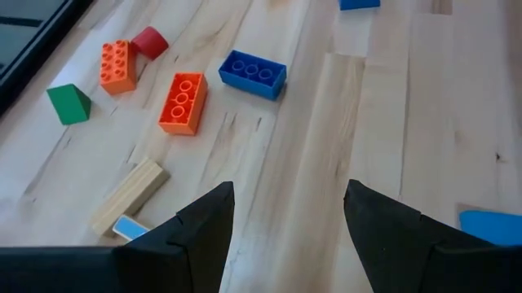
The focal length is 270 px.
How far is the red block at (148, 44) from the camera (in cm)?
34.6
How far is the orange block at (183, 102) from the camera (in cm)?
27.8
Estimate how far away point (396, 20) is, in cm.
30.9
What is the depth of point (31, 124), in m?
0.30
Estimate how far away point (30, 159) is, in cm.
28.2
